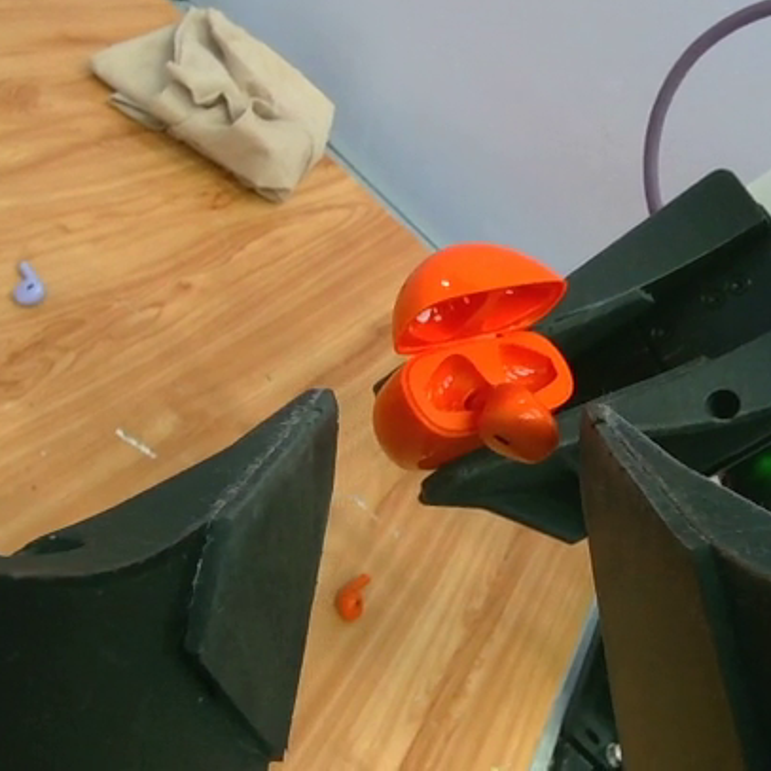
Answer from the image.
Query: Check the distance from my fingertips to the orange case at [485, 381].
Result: 0.012 m
